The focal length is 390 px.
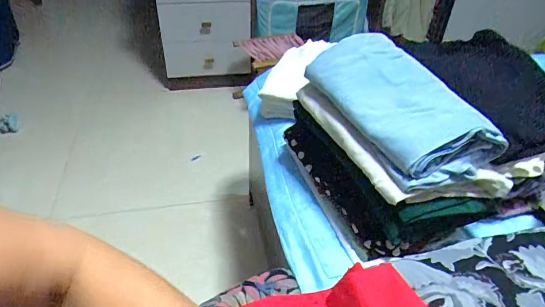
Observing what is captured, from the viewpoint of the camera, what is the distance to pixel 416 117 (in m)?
0.513

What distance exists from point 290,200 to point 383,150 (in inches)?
8.82

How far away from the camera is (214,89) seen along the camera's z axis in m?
1.938

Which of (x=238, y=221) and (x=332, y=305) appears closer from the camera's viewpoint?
(x=332, y=305)

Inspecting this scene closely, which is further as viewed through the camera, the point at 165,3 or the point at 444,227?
the point at 165,3

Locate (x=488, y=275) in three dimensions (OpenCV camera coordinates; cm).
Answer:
(25.3, 14.3, 45.3)

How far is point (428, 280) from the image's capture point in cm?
44.5

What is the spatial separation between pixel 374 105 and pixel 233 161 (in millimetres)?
1149

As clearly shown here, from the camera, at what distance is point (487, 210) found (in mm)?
541

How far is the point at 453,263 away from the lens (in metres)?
0.467

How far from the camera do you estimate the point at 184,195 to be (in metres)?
1.778

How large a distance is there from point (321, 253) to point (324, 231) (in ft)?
0.125

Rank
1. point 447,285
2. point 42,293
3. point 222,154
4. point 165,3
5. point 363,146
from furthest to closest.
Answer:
point 222,154 > point 165,3 > point 363,146 > point 447,285 > point 42,293

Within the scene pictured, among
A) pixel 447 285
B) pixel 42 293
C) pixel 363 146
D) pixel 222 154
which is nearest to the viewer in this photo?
pixel 42 293

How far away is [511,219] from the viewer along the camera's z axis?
0.634 m

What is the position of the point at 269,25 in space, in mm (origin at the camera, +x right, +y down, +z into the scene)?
(-13, -634, 1913)

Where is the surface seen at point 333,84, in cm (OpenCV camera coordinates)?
(9.2, -10.5, 58.6)

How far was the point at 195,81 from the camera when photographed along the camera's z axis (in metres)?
1.960

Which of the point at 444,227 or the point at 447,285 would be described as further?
the point at 444,227

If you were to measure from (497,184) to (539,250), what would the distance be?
96 millimetres

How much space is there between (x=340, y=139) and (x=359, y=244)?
157 mm

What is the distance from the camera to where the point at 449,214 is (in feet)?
1.724

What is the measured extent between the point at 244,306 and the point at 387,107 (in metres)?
0.327
